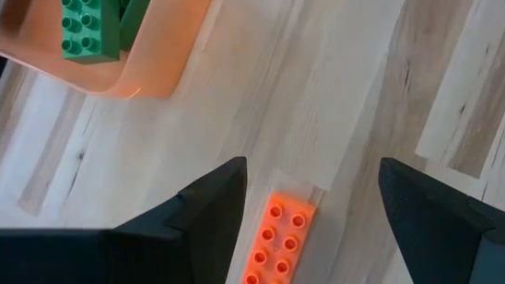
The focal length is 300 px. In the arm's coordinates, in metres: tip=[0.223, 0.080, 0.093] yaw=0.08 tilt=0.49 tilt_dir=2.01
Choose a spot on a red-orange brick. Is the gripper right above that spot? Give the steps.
Red-orange brick: at (281, 240)
Going straight down, the gripper lands at: (334, 163)
Error right in the image ~ -0.035 m
Error up in the image ~ -0.050 m
Image right, in the arm's axes = (cos(yaw), sin(yaw)) = (cos(0.08), sin(0.08)) = (0.997, 0.080)
Image up, in the arm's axes = (-sin(yaw), cos(yaw)) = (-0.080, 0.997)
Move = error right * image right + error up * image up = -0.035 * (0.997, 0.080) + (-0.050) * (-0.080, 0.997) = (-0.031, -0.053) m
New position = tip + move = (0.223, 0.080) + (-0.031, -0.053) = (0.192, 0.027) m
Distance to move = sqrt((-0.031)**2 + (-0.053)**2) = 0.061 m
Lined up (within 0.02 m)? 0.061 >= 0.02, so no
